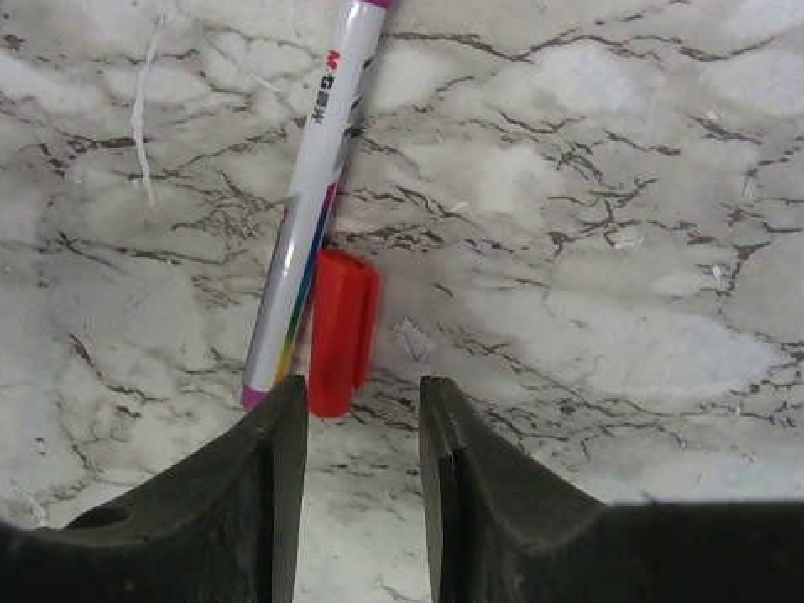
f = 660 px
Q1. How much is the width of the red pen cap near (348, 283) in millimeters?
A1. 14 millimeters.

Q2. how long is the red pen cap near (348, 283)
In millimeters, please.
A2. 41 millimeters.

